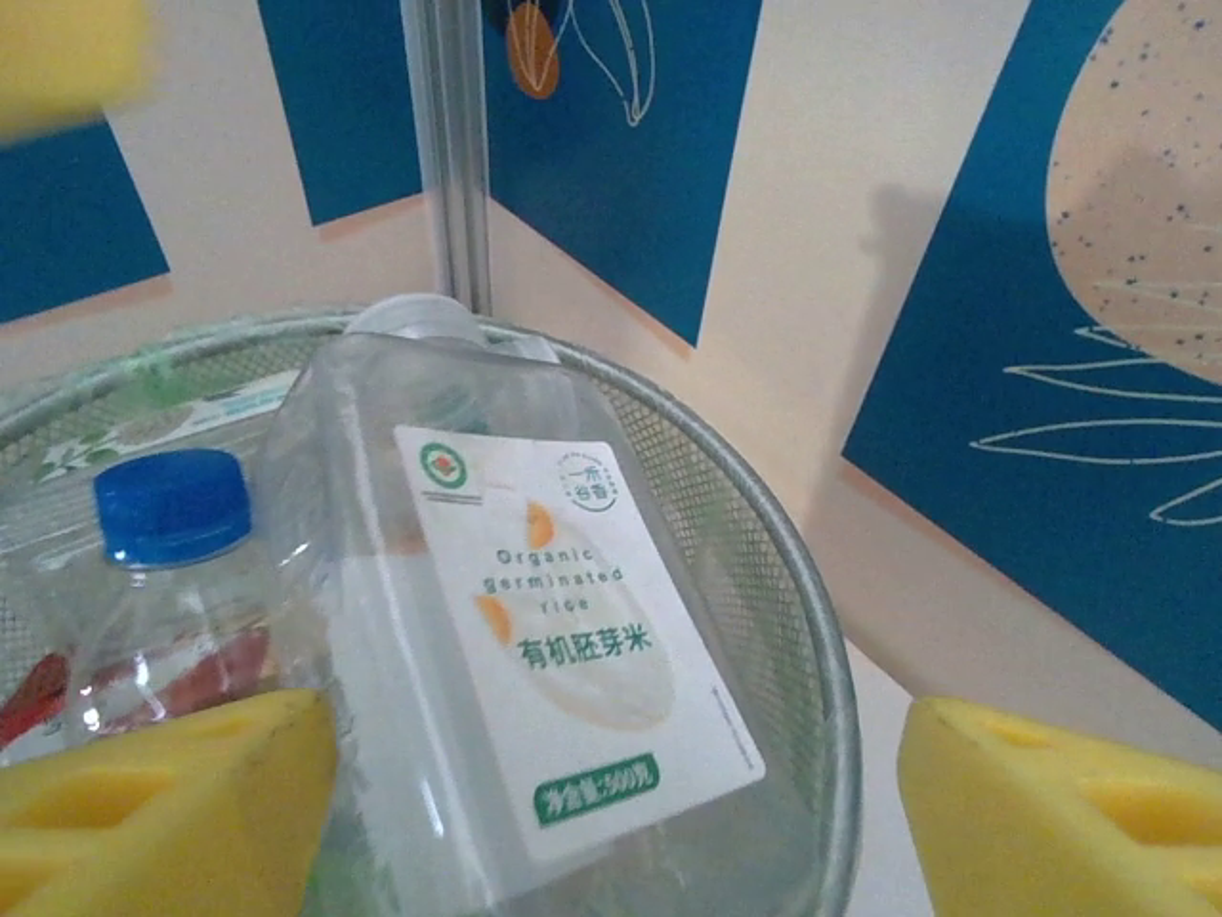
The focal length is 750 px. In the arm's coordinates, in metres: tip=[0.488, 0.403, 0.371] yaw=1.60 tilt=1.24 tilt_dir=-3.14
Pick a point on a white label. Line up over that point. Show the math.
White label: pixel (554, 650)
Spot straight below the gripper: (594, 835)
Gap right in the image ≈ -0.008 m
Gap up in the image ≈ 0.032 m
Image right, in the arm's axes = (cos(yaw), sin(yaw)) = (cos(1.60), sin(1.60)) = (-0.029, 1.000)
Image up, in the arm's axes = (-sin(yaw), cos(yaw)) = (-1.000, -0.029)
Move = gap right × image right + gap up × image up = -0.008 × (-0.029, 1.000) + 0.032 × (-1.000, -0.029) = (-0.032, -0.009) m
New position = tip + move = (0.488, 0.403) + (-0.032, -0.009) = (0.456, 0.394) m
Distance to move = √((-0.032)² + (-0.009)²) = 0.033 m
Lined up to begin with (within 0.02 m)? 0.033 ≥ 0.02, so no
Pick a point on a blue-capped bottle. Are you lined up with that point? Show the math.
Blue-capped bottle: pixel (172, 507)
Spot straight below the gripper: (594, 835)
Gap right in the image ≈ -0.092 m
Gap up in the image ≈ 0.063 m
Image right, in the arm's axes = (cos(yaw), sin(yaw)) = (cos(1.60), sin(1.60)) = (-0.029, 1.000)
Image up, in the arm's axes = (-sin(yaw), cos(yaw)) = (-1.000, -0.029)
Move = gap right × image right + gap up × image up = -0.092 × (-0.029, 1.000) + 0.063 × (-1.000, -0.029) = (-0.060, -0.094) m
New position = tip + move = (0.488, 0.403) + (-0.060, -0.094) = (0.428, 0.309) m
Distance to move = √((-0.060)² + (-0.094)²) = 0.112 m
Lined up (within 0.02 m)? 0.112 ≥ 0.02, so no
